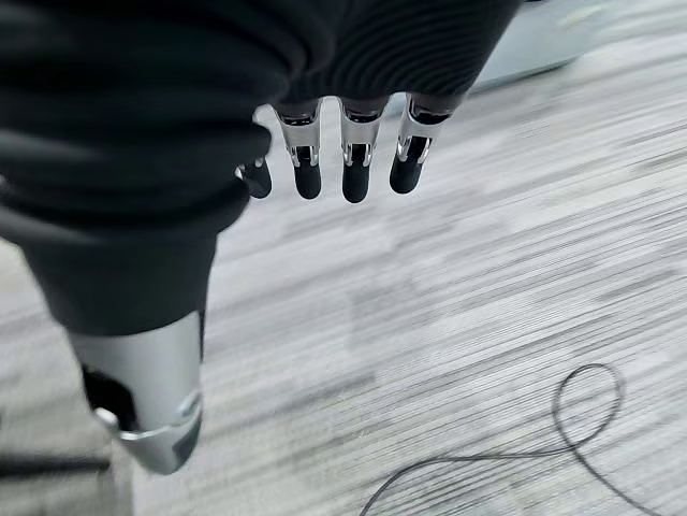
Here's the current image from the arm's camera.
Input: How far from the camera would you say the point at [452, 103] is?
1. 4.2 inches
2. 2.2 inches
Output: 1.
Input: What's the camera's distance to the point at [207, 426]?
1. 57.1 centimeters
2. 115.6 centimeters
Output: 1.
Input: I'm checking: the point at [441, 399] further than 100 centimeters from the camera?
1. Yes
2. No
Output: 2.
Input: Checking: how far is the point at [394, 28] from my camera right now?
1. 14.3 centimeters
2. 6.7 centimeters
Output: 2.
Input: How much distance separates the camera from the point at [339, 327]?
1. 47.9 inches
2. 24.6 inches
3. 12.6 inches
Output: 2.
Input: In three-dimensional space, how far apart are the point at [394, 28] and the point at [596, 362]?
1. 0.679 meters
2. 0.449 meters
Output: 1.
